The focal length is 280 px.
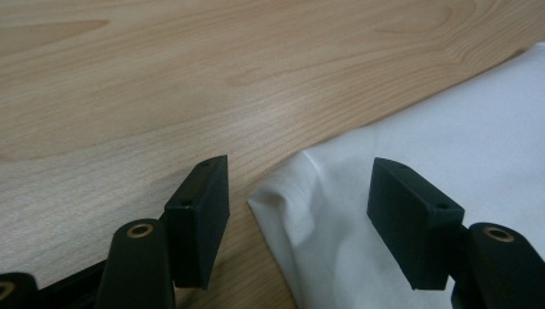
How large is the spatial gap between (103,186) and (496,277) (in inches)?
4.46

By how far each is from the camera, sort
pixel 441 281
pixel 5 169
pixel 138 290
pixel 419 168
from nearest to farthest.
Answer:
pixel 138 290 → pixel 441 281 → pixel 5 169 → pixel 419 168

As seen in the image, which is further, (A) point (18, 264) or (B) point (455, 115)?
(B) point (455, 115)

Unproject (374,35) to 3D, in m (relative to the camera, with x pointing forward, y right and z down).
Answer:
(0.185, 0.068, -0.079)

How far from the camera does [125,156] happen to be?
10.6 cm

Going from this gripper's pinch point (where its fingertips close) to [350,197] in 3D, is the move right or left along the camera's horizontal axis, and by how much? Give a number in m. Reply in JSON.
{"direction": "right", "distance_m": 0.024}

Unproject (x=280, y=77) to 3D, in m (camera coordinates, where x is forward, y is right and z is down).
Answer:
(0.145, 0.004, -0.040)

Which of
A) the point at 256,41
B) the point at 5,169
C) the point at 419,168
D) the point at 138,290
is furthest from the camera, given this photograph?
the point at 256,41

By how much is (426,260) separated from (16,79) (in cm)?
15.3

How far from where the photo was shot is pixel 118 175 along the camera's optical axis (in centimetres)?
10.3

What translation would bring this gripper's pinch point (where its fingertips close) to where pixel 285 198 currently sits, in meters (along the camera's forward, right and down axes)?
(-0.002, -0.004, 0.010)

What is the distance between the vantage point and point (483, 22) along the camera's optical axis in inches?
9.36

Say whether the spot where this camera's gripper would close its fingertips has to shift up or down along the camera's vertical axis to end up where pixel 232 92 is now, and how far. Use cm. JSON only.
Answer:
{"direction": "up", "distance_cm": 3.7}

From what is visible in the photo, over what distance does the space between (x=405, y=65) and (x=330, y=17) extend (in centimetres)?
5.7

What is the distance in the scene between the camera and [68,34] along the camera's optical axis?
12.2 cm

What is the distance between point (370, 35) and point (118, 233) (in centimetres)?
18.4

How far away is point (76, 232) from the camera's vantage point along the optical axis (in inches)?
3.59

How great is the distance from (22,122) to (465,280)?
14.6cm

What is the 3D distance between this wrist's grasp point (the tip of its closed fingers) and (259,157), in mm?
19

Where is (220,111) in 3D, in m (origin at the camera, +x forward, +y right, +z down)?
(0.126, -0.024, -0.020)

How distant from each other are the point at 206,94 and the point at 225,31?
4.4 centimetres

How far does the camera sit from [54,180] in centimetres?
9.6

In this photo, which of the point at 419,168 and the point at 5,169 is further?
the point at 419,168

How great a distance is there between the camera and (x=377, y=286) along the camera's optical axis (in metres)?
0.107

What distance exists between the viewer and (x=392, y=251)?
0.083m

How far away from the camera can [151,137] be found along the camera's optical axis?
11.2cm

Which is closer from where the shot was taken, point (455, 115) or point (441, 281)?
point (441, 281)
